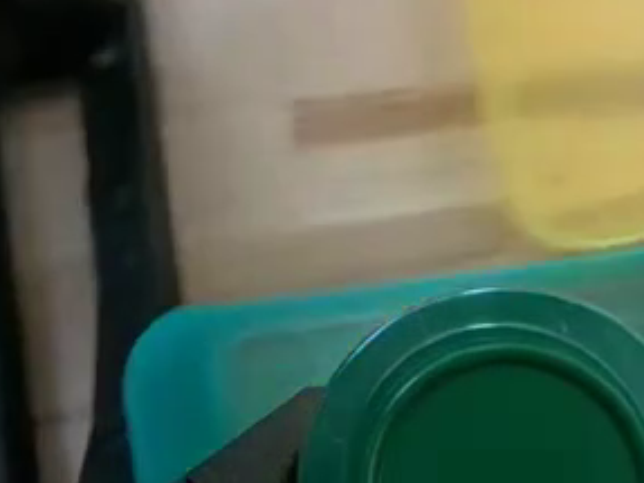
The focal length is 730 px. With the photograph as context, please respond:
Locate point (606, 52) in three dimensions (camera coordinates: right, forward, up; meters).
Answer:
(0.100, 0.248, 0.066)

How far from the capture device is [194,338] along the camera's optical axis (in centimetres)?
18.8

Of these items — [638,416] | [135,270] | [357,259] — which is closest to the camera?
[638,416]

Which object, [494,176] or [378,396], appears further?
[494,176]

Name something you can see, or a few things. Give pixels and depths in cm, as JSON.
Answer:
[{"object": "light green plastic bin", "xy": [200, 380], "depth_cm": 18.8}]

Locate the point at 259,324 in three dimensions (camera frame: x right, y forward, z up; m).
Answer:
(-0.016, 0.191, -0.022)

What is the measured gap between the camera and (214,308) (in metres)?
0.188

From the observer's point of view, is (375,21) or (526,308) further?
(375,21)

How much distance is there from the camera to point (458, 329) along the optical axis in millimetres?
77

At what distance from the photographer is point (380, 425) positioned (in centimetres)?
7.4

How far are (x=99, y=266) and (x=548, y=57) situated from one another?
0.541 feet

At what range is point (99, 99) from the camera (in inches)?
9.47

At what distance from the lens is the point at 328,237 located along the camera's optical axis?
256mm

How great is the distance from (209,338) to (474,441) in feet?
0.404

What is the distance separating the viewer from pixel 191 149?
0.263 metres

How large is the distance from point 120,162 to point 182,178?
2.9 centimetres

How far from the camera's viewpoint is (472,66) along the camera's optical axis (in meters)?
0.254

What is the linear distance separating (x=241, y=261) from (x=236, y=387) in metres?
0.074
